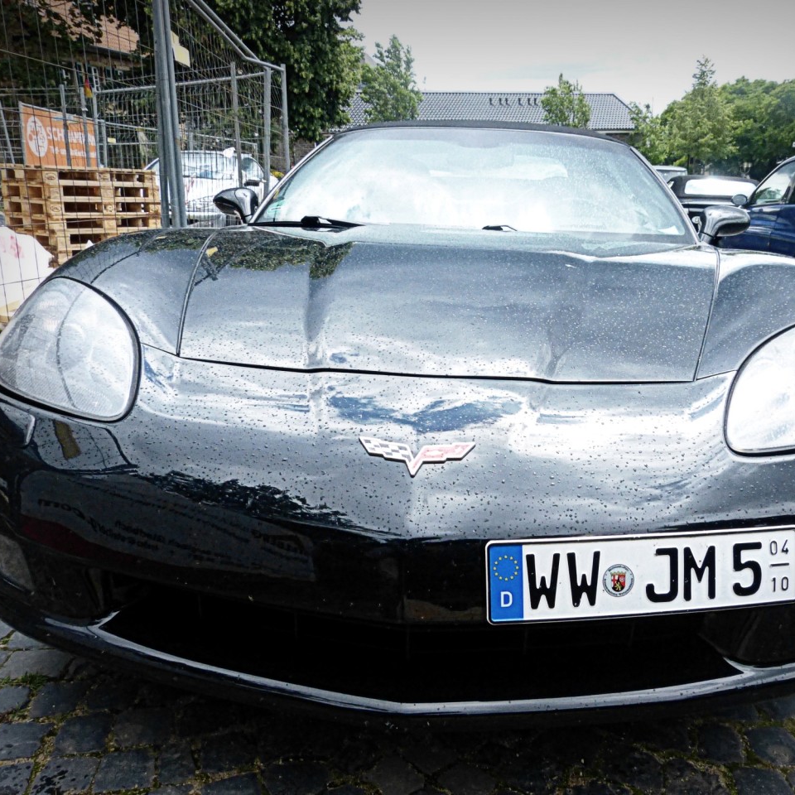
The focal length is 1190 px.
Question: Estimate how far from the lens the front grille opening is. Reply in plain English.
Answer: It's 198 centimetres away.

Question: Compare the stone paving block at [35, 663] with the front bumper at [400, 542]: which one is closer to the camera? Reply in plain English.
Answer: The front bumper.

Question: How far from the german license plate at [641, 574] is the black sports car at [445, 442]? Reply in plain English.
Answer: About 38 centimetres, straight-line.

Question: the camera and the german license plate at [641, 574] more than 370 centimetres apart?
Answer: No

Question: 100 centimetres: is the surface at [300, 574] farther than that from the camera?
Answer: Yes

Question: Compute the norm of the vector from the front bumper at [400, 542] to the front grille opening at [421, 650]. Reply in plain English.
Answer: Best guess: 22 centimetres.

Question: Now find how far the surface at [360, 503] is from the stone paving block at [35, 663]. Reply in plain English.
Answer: Best guess: 102 centimetres.

